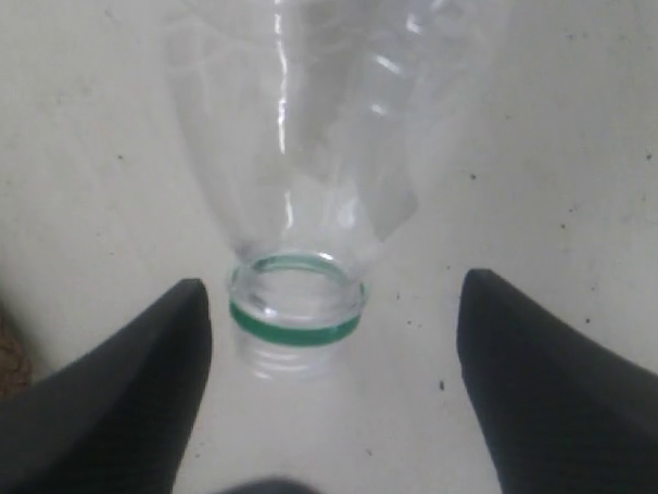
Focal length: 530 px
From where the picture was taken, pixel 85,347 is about 19 cm away.
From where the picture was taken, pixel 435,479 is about 17 cm away.
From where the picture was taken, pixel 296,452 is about 18 cm away.
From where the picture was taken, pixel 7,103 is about 15 cm away.
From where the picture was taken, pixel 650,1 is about 11 cm away.
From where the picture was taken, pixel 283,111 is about 13 cm away.
